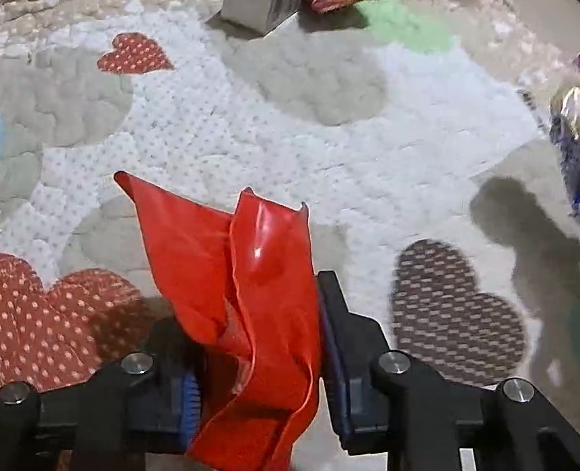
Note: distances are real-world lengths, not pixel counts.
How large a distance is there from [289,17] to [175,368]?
240mm

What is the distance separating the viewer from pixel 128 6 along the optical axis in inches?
8.80

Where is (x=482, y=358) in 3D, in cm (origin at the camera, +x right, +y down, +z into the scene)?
(8.6, 5.8, 16.7)

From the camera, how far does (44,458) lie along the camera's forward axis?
61mm

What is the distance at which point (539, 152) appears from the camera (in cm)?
23.7

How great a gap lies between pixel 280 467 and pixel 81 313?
9.7 cm

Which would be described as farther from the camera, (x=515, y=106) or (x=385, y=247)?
(x=515, y=106)

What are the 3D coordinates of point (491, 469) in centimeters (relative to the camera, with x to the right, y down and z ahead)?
(3.7, 4.5, 6.2)

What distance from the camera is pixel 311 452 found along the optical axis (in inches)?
5.52

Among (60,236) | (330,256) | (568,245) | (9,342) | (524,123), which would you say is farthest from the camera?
(524,123)

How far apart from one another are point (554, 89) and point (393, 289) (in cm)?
23.8

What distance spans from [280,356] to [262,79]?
0.170 m

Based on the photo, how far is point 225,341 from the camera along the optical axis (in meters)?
0.081

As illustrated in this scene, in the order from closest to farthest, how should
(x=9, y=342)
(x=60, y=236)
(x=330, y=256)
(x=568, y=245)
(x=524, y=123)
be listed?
(x=9, y=342)
(x=60, y=236)
(x=330, y=256)
(x=568, y=245)
(x=524, y=123)

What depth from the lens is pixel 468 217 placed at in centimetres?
20.1

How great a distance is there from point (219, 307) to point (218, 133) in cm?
12.7

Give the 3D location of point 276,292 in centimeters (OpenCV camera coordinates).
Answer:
(-0.3, 1.3, 9.3)

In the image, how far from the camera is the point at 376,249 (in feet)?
0.604

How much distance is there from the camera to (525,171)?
0.226 meters

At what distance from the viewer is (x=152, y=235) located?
88 millimetres

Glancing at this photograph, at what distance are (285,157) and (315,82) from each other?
58 mm

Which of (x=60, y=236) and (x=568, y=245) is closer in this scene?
(x=60, y=236)

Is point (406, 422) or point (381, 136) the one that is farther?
point (381, 136)
